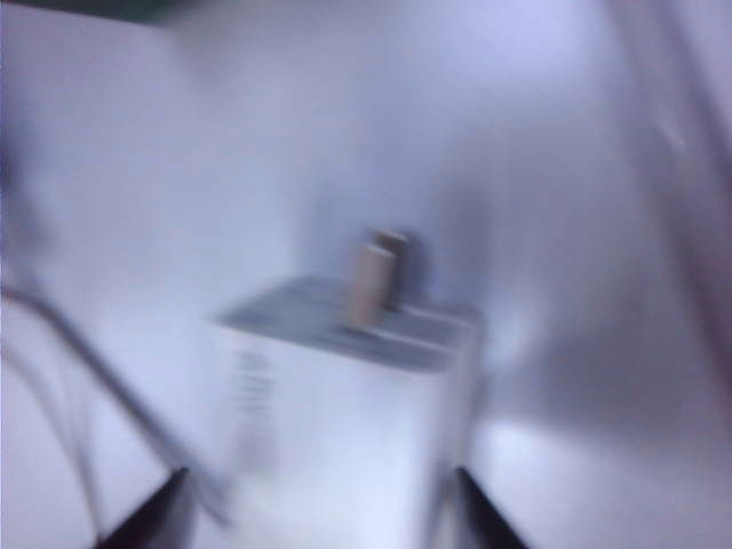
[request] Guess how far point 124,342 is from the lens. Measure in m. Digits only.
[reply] 0.154
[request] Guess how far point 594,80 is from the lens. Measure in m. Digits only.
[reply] 0.085
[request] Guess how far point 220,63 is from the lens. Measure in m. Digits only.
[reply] 0.111
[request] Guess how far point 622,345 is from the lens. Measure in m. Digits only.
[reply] 0.098
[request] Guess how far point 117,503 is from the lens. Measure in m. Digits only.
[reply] 0.184
